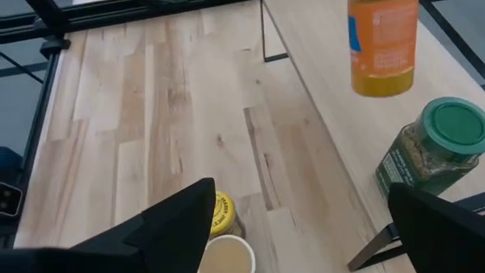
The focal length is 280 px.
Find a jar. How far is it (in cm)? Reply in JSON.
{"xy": [440, 145], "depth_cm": 17.3}
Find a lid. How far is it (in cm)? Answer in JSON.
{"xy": [225, 211], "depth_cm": 30.1}
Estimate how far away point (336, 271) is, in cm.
36.5
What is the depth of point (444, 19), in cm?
175.5
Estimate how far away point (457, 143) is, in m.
0.171
